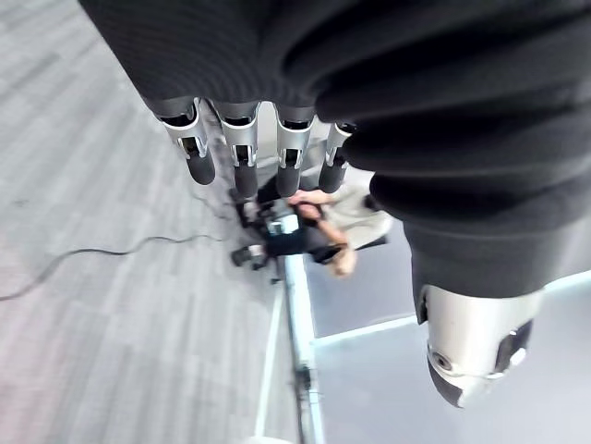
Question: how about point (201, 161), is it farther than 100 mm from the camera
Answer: Yes

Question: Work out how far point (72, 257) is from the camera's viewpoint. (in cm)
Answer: 66.3 cm

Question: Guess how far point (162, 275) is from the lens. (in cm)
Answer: 90.1 cm

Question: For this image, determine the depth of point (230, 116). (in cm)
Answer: 14.7 cm

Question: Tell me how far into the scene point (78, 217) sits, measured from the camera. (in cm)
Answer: 71.1 cm

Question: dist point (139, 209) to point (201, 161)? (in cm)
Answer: 89.4 cm

